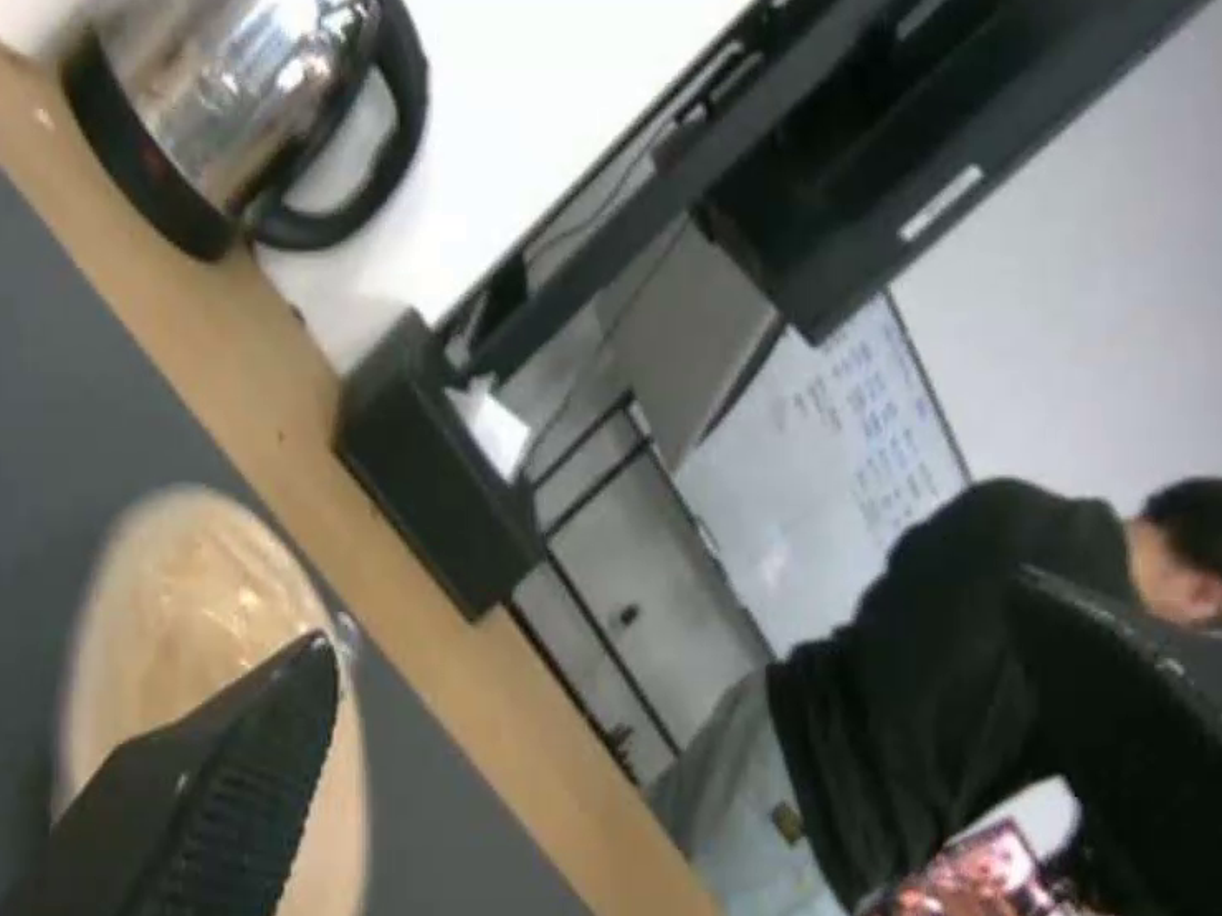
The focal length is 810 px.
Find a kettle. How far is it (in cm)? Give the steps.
Pixel: (220, 68)
Opposite edges: (70, 104), (427, 104)
Size in the image = 427 - 70 = 357 px
True size: about 25.9 cm
Distance from the camera = focal length * true size / size in the image = 810 * 25.9 / 357 = 58.8 cm
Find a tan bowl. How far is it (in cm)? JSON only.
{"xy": [199, 592], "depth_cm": 39.1}
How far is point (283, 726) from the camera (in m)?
0.100
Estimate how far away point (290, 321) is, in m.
0.758
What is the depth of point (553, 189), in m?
0.760
